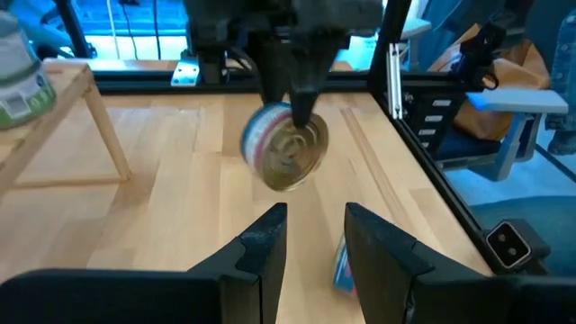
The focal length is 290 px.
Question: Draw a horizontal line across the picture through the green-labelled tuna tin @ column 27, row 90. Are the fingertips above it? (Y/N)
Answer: N

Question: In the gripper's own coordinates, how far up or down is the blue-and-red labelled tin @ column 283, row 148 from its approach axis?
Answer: 0.8 in down

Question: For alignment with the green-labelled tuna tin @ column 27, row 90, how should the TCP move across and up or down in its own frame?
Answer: 8.4 in left and 1.3 in up

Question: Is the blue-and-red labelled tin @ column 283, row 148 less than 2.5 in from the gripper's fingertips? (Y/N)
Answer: N

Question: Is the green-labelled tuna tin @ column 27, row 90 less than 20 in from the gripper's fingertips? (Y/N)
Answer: Y

